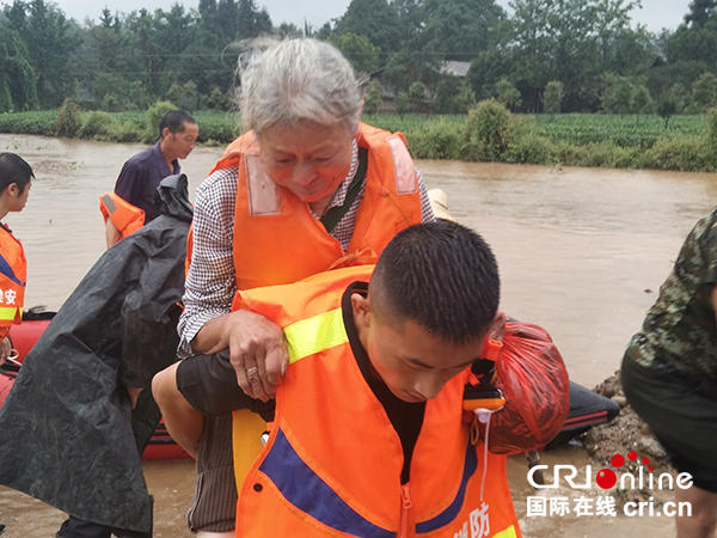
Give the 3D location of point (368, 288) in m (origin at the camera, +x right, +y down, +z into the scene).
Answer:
(0.02, 0.04, 1.46)

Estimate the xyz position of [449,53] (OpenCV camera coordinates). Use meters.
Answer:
(8.37, -19.74, 63.59)

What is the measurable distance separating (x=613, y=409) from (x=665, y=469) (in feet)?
1.31

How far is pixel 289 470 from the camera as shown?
57.3 inches

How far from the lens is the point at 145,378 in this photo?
2525 mm

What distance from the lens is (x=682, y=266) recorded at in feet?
6.23

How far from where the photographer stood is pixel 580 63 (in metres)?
52.1

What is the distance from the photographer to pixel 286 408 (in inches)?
58.4

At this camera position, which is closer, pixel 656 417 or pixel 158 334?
pixel 656 417

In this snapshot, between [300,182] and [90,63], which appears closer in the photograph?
[300,182]

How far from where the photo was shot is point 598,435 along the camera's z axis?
12.9ft

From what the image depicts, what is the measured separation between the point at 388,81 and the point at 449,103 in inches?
264

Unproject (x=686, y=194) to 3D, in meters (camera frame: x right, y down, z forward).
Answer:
(7.74, -1.76, 16.39)

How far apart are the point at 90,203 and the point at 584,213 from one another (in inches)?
397

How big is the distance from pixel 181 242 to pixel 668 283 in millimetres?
1709

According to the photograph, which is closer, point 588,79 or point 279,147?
point 279,147

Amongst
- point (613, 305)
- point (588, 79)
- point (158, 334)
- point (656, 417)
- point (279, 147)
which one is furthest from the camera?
point (588, 79)

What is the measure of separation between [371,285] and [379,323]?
0.09 meters

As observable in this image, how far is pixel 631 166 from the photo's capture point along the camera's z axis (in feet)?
74.1

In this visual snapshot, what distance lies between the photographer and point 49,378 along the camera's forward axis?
8.05ft

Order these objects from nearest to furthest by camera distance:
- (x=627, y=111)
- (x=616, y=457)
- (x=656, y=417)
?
(x=656, y=417)
(x=616, y=457)
(x=627, y=111)

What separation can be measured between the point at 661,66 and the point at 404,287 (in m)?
58.9

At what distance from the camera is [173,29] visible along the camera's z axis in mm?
68438
